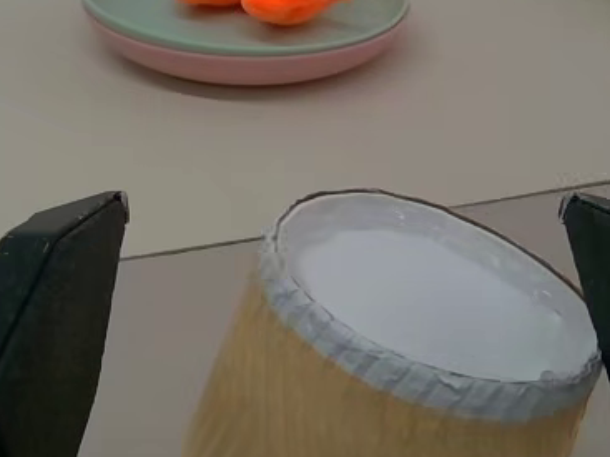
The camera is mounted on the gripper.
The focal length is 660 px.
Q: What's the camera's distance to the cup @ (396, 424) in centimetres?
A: The range from the camera to the cup @ (396, 424) is 9.1 centimetres.
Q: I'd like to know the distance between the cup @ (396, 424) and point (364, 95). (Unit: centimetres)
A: The 3D distance between the cup @ (396, 424) and point (364, 95) comes to 26.2 centimetres.
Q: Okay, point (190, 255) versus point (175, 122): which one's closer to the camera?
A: Of point (190, 255) and point (175, 122), the lower depth value goes to point (190, 255).
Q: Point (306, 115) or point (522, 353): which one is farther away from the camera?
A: Between point (306, 115) and point (522, 353), the more distant from the lens is point (306, 115).
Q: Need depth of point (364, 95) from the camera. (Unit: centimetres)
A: The range from the camera to point (364, 95) is 33.4 centimetres.
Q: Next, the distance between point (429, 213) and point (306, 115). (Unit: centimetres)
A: Between point (429, 213) and point (306, 115), the distance is 19.5 centimetres.
